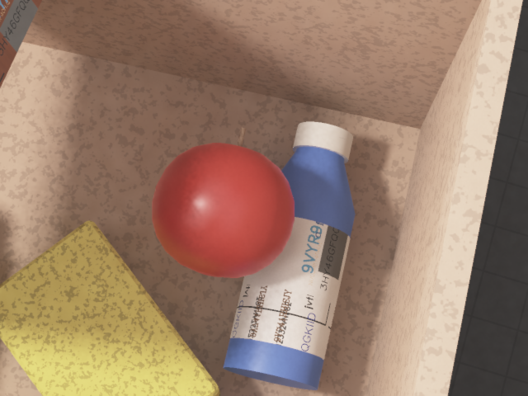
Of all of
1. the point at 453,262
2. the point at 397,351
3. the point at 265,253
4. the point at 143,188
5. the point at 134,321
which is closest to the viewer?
the point at 453,262

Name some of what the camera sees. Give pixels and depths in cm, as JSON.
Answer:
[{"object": "bottle", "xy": [301, 272], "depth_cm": 60.1}]

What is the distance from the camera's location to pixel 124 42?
2.100 feet

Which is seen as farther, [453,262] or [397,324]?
[397,324]

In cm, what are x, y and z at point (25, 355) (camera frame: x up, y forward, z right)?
(-7.8, 60.1, -11.8)

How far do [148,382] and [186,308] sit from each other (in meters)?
0.059

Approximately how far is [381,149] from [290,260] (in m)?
0.100

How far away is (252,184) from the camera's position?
55.9 cm

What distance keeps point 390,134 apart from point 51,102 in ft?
0.617

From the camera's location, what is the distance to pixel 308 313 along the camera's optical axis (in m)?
0.599

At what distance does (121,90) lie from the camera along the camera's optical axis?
2.208 ft

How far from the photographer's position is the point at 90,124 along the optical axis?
668 mm

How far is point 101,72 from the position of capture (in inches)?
26.58

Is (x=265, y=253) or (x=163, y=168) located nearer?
(x=265, y=253)

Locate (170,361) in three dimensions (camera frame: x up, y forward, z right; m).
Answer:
(-0.081, 0.601, -0.046)

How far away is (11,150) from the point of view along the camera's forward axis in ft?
2.180

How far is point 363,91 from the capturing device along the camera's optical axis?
2.069 ft

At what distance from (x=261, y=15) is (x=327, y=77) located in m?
0.074
